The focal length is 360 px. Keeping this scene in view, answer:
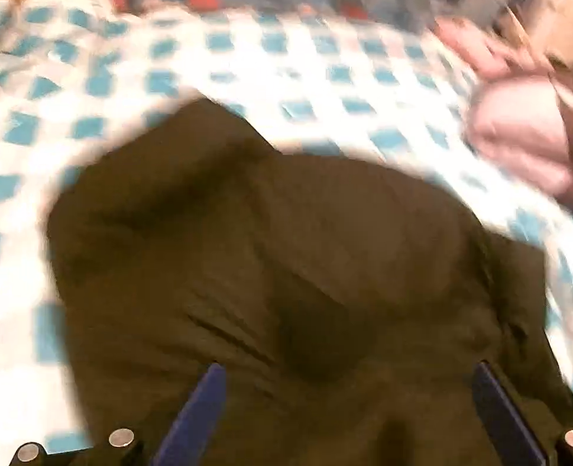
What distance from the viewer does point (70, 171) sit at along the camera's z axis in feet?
1.35

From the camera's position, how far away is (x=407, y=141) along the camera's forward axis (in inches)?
21.80

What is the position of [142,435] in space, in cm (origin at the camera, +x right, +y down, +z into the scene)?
(-3.6, 4.6, 7.2)

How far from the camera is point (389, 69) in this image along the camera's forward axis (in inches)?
28.95

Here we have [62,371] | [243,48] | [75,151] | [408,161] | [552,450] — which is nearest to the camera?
[552,450]

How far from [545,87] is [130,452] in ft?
2.86

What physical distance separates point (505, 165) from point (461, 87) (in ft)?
1.05

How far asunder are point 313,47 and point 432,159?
1.260ft

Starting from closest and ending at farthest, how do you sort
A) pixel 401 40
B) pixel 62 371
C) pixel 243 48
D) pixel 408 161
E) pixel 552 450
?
pixel 552 450 < pixel 62 371 < pixel 408 161 < pixel 243 48 < pixel 401 40

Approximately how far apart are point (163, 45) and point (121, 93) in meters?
0.16

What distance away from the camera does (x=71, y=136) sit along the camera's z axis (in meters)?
0.46

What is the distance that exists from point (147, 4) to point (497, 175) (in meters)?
0.95

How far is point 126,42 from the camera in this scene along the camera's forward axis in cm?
62.2

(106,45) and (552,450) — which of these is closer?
(552,450)

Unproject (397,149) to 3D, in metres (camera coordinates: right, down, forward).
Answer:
(0.168, -0.132, 0.541)

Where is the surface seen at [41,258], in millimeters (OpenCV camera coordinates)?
(-249, 18, 305)

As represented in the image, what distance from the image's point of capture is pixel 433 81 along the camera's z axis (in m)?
0.76

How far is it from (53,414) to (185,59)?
61.2cm

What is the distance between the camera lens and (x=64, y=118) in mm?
474

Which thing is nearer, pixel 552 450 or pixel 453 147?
pixel 552 450

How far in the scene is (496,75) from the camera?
0.73m

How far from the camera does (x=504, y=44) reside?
3.316ft

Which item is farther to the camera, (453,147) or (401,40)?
(401,40)
